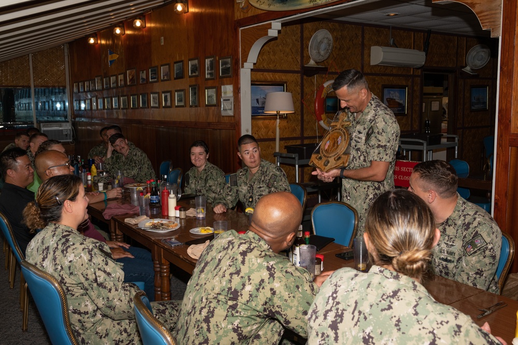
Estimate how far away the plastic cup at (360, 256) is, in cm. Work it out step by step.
Opposite edges: (360, 236), (361, 271)
Actual size ≈ 19.2 cm
Size in the image = √((361 - 360)² + (271 - 236)²) = 35 px
Focal length ≈ 430 px
Depth = focal length · actual size / size in the image = 430 · 19.2 / 35 = 235.9 cm
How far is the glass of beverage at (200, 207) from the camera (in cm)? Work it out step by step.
Opposite edges: (200, 195), (201, 219)
Actual size ≈ 19.8 cm
Size in the image = √((201 - 200)² + (219 - 195)²) = 24 px
Depth = focal length · actual size / size in the image = 430 · 19.8 / 24 = 354.8 cm
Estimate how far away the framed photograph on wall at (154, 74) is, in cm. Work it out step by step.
Opposite edges: (153, 66), (154, 82)
Actual size ≈ 33.0 cm
Size in the image = √((154 - 153)² + (82 - 66)²) = 16 px
Depth = focal length · actual size / size in the image = 430 · 33.0 / 16 = 886.9 cm
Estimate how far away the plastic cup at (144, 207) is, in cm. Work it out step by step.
Opposite edges: (146, 194), (146, 216)
Actual size ≈ 19.6 cm
Size in the image = 216 - 194 = 22 px
Depth = focal length · actual size / size in the image = 430 · 19.6 / 22 = 383.1 cm
